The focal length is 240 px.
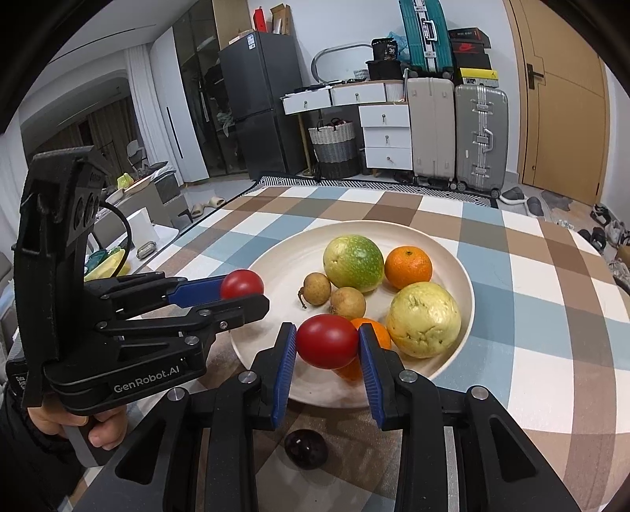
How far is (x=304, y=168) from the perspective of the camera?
2.104 m

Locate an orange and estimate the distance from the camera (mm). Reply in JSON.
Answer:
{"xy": [374, 335], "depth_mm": 110}

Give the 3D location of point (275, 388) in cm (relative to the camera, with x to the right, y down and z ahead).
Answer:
(-1.8, 4.0, 7.6)

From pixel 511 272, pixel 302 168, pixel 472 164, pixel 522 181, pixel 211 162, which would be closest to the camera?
pixel 511 272

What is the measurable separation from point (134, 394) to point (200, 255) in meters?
0.286

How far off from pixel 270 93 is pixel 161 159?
213.1 cm

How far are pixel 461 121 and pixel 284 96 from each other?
52.16 inches

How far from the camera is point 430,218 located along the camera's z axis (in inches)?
11.71

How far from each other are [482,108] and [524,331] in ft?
4.901

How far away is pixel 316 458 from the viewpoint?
10.1cm

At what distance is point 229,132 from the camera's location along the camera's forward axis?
2.105 metres

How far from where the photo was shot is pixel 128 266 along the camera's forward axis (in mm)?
530

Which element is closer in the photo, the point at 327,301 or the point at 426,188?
the point at 327,301

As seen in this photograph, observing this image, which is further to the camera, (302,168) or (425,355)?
(302,168)

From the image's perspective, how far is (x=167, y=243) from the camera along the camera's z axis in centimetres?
61.1

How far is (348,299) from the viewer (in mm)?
172

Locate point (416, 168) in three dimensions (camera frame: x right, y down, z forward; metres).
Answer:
(0.623, -0.715, 1.471)

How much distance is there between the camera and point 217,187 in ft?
8.234
